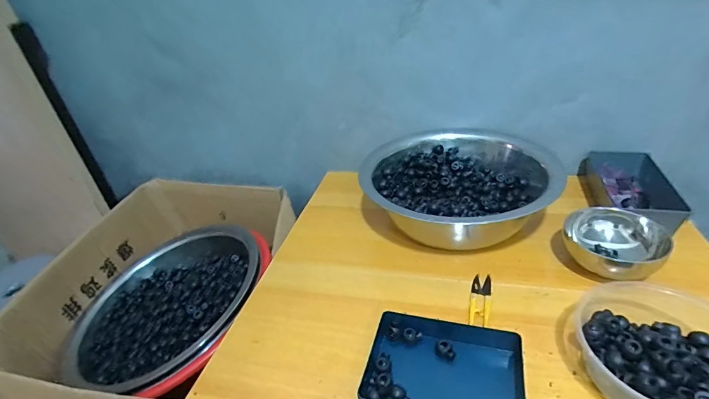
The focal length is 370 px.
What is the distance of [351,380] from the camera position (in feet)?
1.278

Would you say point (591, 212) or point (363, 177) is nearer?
point (591, 212)

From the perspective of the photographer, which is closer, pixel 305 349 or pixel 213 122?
pixel 305 349

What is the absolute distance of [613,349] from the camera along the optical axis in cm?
35.3

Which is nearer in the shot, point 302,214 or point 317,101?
point 302,214

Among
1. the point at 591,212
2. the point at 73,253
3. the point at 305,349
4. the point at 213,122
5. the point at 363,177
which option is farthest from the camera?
the point at 213,122

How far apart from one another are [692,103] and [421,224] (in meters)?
0.450

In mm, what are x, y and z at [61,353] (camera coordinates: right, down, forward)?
(-462, 243, 589)

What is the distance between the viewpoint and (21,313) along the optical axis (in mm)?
559

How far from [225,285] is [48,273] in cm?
27.3

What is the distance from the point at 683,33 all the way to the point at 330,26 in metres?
0.524

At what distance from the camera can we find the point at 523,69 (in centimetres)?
60.2

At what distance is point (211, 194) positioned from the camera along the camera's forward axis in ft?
2.614

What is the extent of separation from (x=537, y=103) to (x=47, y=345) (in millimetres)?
878

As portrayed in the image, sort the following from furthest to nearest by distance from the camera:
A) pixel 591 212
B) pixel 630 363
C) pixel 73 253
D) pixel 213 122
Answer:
1. pixel 213 122
2. pixel 73 253
3. pixel 591 212
4. pixel 630 363

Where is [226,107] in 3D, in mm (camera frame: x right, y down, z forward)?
(-291, -210, 852)

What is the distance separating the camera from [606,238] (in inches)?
18.84

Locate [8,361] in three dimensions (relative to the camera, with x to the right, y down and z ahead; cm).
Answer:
(-48.5, 22.8, 52.3)

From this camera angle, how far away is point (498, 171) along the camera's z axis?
2.077ft

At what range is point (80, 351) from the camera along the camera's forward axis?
1.983 ft

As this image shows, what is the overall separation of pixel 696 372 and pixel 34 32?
1.123m

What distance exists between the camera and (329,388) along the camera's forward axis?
386 mm

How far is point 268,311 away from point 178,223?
1.453 ft
